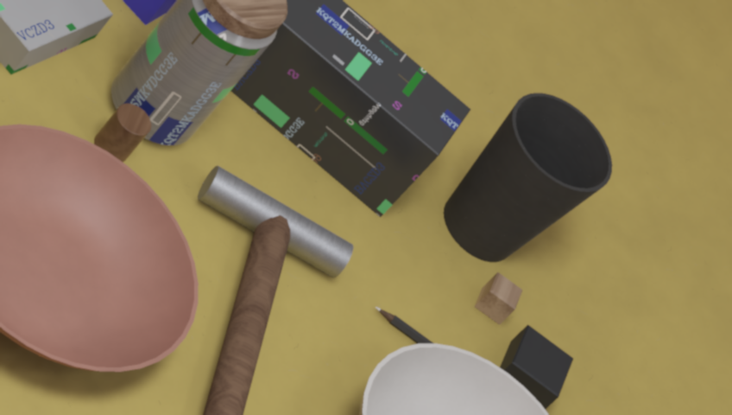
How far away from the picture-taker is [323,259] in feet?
6.746

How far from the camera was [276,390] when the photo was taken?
6.501 feet

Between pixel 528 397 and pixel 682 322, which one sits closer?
pixel 528 397

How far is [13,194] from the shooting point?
1943mm

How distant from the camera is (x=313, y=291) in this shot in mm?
2058

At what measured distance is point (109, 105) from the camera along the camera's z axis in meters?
2.055

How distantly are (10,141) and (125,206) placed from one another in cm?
8.9

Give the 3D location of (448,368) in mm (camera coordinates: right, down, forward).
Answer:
(56, 109, 2027)

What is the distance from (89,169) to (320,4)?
242 mm

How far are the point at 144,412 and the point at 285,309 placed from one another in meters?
0.166

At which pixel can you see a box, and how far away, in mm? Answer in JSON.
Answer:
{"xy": [351, 100], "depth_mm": 2096}

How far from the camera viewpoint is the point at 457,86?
2.280 metres

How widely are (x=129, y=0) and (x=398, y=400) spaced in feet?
1.154

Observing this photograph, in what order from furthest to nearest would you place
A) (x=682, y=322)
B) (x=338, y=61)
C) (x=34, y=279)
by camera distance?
(x=682, y=322), (x=338, y=61), (x=34, y=279)

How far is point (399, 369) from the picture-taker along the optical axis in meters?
2.000

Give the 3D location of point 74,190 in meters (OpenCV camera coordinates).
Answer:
(-0.191, -0.011, 1.966)

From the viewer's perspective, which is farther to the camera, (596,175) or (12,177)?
(596,175)

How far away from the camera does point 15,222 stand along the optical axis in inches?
76.15

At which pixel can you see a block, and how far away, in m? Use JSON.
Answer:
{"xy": [498, 298], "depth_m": 2.128}
